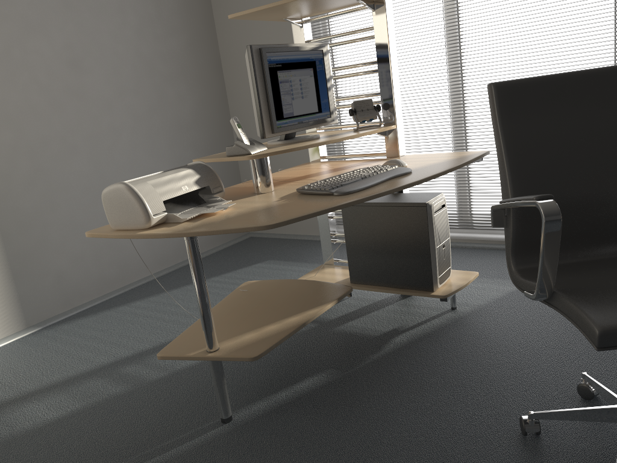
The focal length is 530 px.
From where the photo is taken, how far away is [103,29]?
336 cm

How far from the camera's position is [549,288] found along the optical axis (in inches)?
51.5

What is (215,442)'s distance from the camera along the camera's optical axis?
1806 mm

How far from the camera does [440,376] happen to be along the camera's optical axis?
6.60 feet

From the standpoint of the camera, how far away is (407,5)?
135 inches

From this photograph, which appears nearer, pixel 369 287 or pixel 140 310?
pixel 369 287

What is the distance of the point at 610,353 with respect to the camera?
2.01 meters

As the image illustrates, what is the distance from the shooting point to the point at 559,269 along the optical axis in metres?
1.57

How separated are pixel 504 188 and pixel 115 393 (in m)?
1.72

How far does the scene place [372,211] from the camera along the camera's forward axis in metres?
2.52

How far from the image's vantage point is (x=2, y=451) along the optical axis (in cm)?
193

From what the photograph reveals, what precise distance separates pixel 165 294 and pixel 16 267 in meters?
0.84

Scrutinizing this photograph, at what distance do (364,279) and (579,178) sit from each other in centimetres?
129

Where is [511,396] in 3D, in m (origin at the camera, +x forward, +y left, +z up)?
(1.83, -0.69, -0.57)

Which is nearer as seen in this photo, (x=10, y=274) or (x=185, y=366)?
(x=185, y=366)

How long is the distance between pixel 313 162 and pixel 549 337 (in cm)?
143

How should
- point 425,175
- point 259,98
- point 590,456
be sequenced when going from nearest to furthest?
point 590,456 → point 425,175 → point 259,98

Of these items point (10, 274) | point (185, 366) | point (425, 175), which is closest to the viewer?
point (425, 175)

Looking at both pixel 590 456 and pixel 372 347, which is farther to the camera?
pixel 372 347

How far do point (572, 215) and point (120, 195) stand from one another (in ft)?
4.57

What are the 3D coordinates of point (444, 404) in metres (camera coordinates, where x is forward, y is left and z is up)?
(1.84, -0.47, -0.59)

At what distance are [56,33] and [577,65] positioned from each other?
2942 mm

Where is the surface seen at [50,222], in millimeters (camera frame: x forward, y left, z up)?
(3128, 1508, 55)
